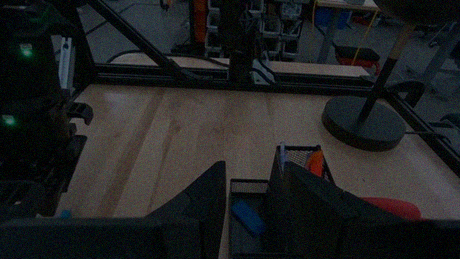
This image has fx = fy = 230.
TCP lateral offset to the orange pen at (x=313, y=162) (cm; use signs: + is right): 8
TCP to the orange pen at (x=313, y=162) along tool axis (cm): 12
